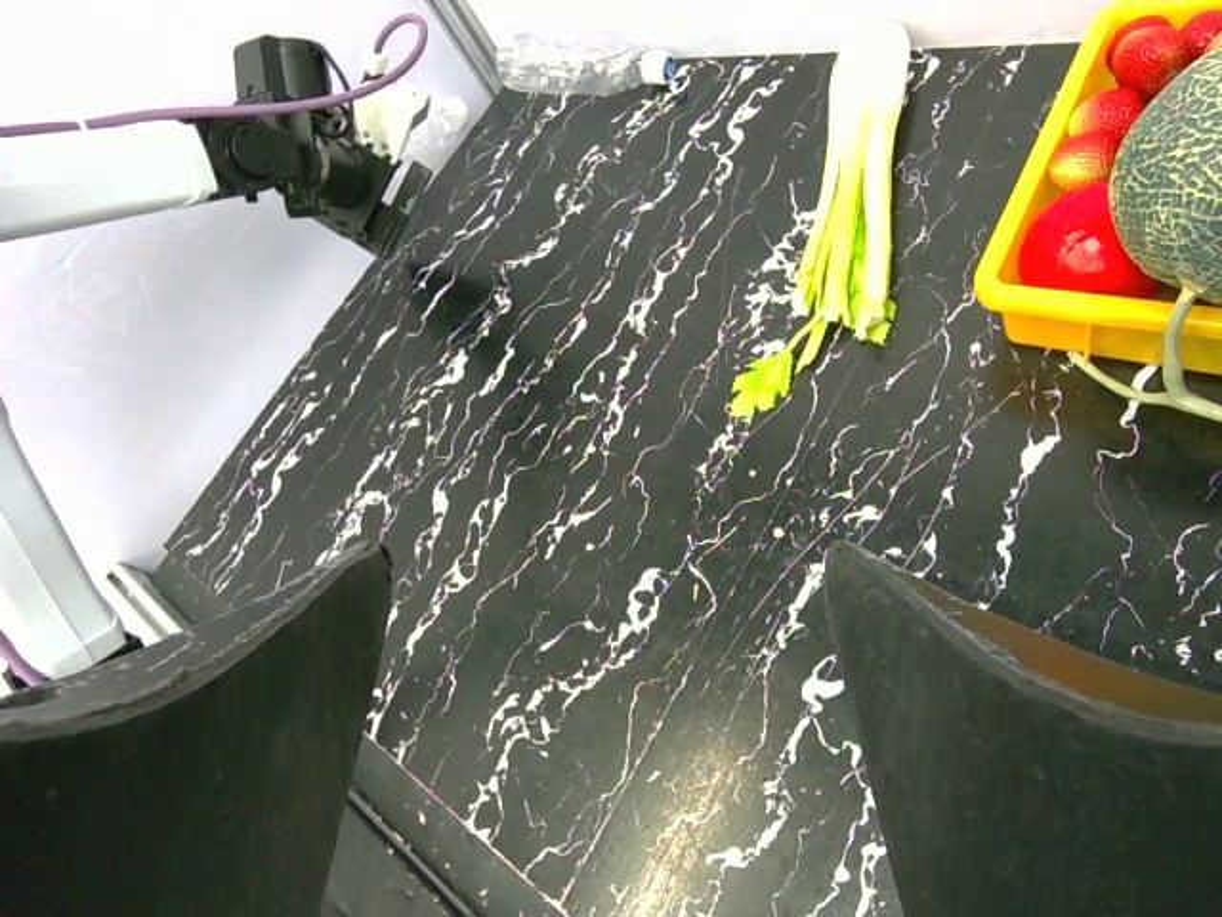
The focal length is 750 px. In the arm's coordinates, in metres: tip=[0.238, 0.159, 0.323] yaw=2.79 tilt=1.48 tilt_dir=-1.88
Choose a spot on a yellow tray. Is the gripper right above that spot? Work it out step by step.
Yellow tray: at (1089, 323)
Spot straight below the gripper: (882, 812)
Offset right in the image ≈ 0.165 m
Offset up in the image ≈ 0.221 m
Image right, in the arm's axes = (cos(yaw), sin(yaw)) = (cos(2.79), sin(2.79)) = (-0.939, 0.344)
Image up, in the arm's axes = (-sin(yaw), cos(yaw)) = (-0.344, -0.939)
Move = offset right × image right + offset up × image up = 0.165 × (-0.939, 0.344) + 0.221 × (-0.344, -0.939) = (-0.231, -0.151) m
Goal = tip + move = (0.238, 0.159) + (-0.231, -0.151) = (0.007, 0.008) m
Distance to move = √((-0.231)² + (-0.151)²) = 0.276 m
Lined up (within 0.02 m)? 0.276 ≥ 0.02, so no
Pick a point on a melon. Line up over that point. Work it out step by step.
Melon: at (1165, 191)
Spot straight below the gripper: (882, 812)
Offset right in the image ≈ 0.187 m
Offset up in the image ≈ 0.205 m
Image right, in the arm's axes = (cos(yaw), sin(yaw)) = (cos(2.79), sin(2.79)) = (-0.939, 0.344)
Image up, in the arm's axes = (-sin(yaw), cos(yaw)) = (-0.344, -0.939)
Move = offset right × image right + offset up × image up = 0.187 × (-0.939, 0.344) + 0.205 × (-0.344, -0.939) = (-0.246, -0.128) m
Goal = tip + move = (0.238, 0.159) + (-0.246, -0.128) = (-0.008, 0.031) m
Distance to move = √((-0.246)² + (-0.128)²) = 0.277 m
Lined up before moving (within 0.02 m)? 0.277 ≥ 0.02, so no
